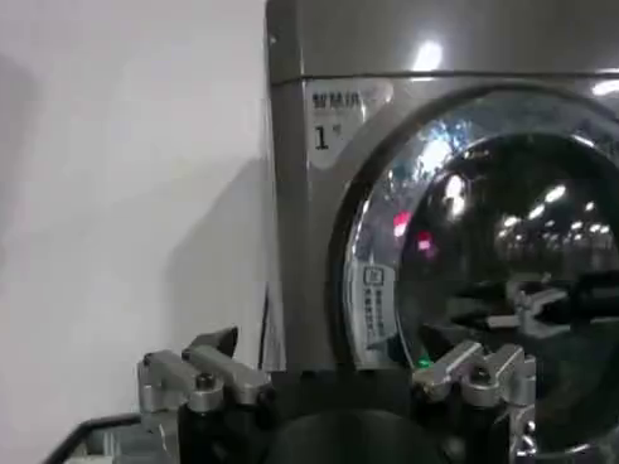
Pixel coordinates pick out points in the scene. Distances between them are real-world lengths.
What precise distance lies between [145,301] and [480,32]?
3.665 feet

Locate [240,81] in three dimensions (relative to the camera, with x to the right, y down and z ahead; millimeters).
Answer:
(-231, -504, 1399)

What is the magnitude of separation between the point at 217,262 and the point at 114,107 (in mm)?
593

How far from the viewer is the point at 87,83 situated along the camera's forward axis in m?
1.323

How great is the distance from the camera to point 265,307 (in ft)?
4.241

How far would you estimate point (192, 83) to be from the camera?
1374 mm

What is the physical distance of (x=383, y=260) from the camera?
0.561 m

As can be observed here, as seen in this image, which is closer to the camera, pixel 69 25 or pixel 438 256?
pixel 438 256

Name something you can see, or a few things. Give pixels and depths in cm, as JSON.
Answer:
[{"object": "dryer door", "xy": [526, 254], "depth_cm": 62.6}]

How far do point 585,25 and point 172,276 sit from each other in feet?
3.825

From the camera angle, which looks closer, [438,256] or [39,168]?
[438,256]

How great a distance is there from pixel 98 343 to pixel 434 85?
45.53 inches

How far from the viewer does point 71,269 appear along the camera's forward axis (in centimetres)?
124.4

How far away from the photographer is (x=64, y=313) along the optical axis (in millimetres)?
1225

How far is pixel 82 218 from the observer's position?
1.268 meters

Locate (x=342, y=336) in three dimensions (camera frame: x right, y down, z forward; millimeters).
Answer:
(44, 138, 550)

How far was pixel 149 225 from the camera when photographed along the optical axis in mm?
1297
